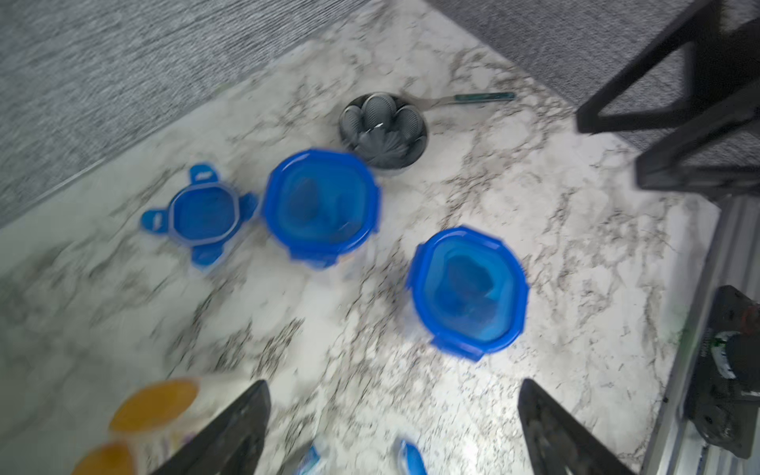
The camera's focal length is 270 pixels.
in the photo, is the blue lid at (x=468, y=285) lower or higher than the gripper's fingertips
Higher.
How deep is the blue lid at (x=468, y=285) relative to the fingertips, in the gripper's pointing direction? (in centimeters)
9.0 cm.
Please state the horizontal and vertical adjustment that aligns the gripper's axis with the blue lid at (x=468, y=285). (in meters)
0.056 m right, 0.021 m down.
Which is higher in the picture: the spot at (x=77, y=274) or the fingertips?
The spot at (x=77, y=274).
